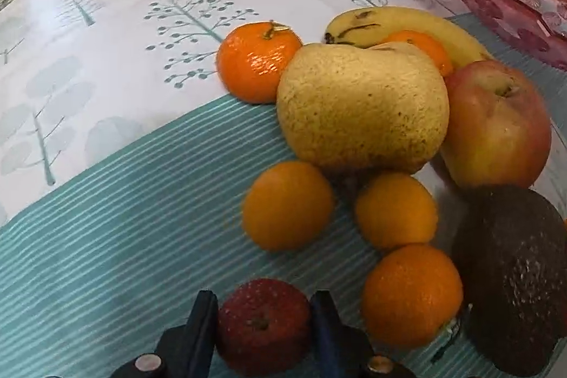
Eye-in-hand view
Input: With 12 o'clock as straight ahead, which is closer to the direction of the avocado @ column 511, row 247 for a viewer in front of the camera looking back at it: 3 o'clock or 9 o'clock? Format: JSON
Output: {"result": "9 o'clock"}
Input: To look directly at the avocado, should a person sharing the camera's viewpoint turn right or left? Format: JSON
Output: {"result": "right"}
